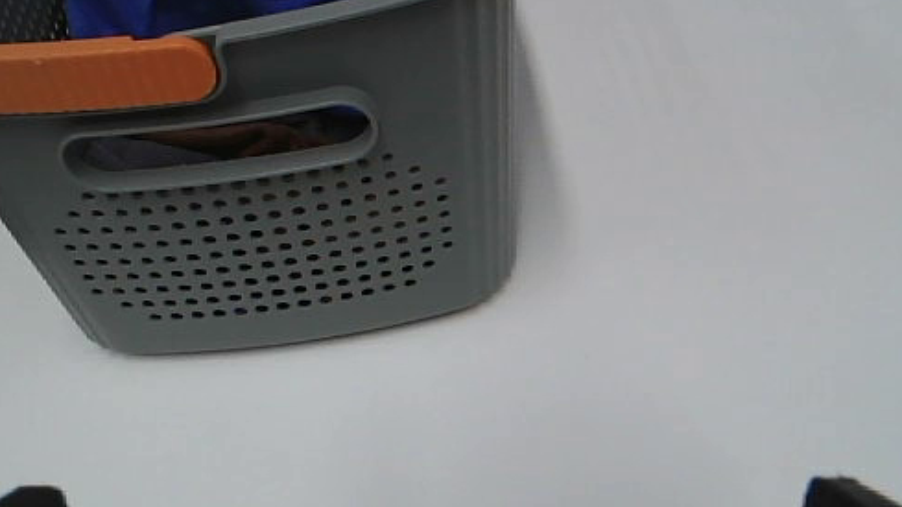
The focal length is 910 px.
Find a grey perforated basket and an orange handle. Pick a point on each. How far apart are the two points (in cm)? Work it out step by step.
Grey perforated basket: at (377, 229), depth ≈ 40.1 cm
Orange handle: at (102, 72), depth ≈ 31.0 cm
Difference across the image ≈ 9.8 cm
Depth difference = 40.1 - 31.0 = 9.1 cm
Straight-line distance = sqrt(difference across the image^2 + depth difference^2) = sqrt(9.8^2 + 9.1^2) = 13.4 cm
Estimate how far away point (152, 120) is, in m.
0.329
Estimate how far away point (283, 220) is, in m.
0.385
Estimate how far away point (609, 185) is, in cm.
51.8
